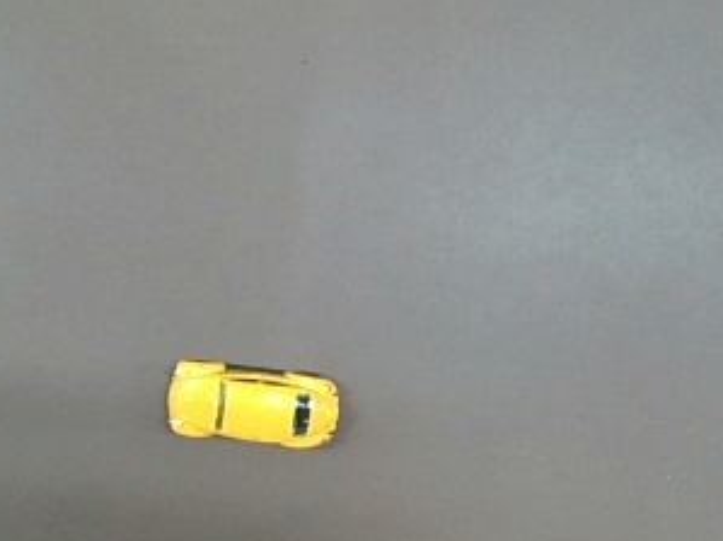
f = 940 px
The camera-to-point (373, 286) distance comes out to 0.599 metres.
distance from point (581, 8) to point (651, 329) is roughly 0.206 metres
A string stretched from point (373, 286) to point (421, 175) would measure 0.077 metres.
